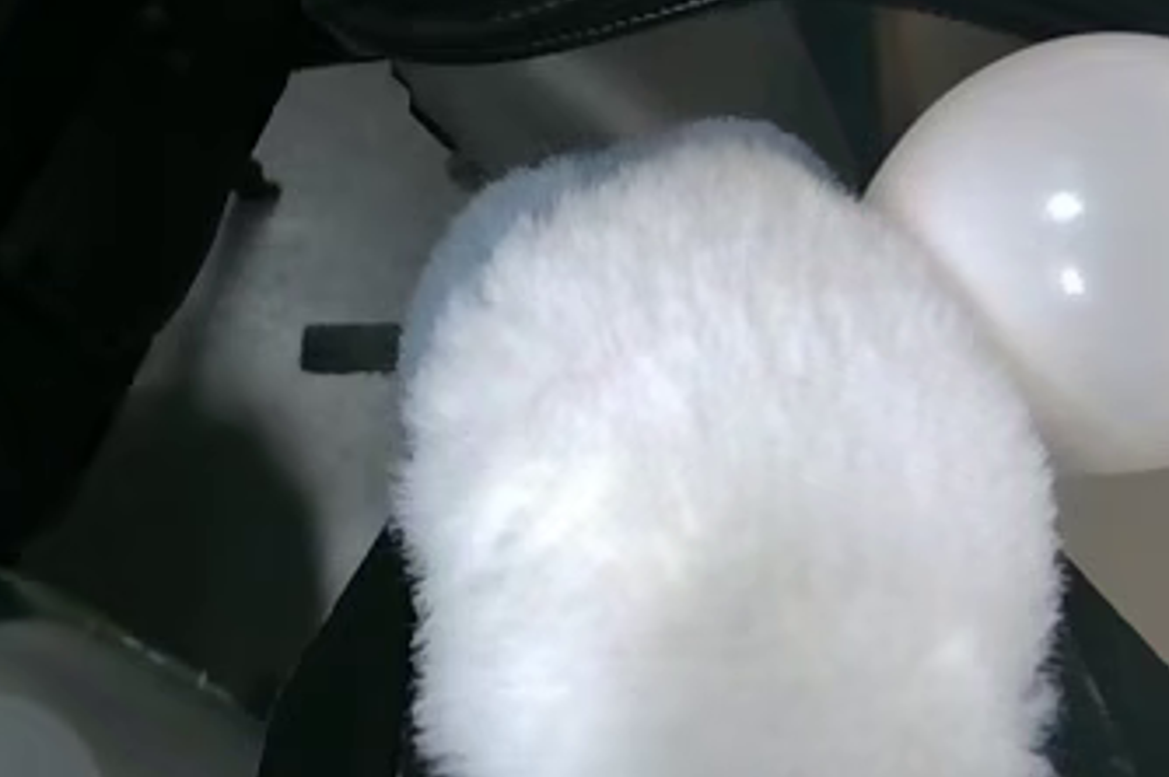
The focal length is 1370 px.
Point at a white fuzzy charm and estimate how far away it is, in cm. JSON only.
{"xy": [740, 579], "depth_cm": 6.5}
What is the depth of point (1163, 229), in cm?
8.1
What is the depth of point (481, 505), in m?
0.069
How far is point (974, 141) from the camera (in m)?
0.085
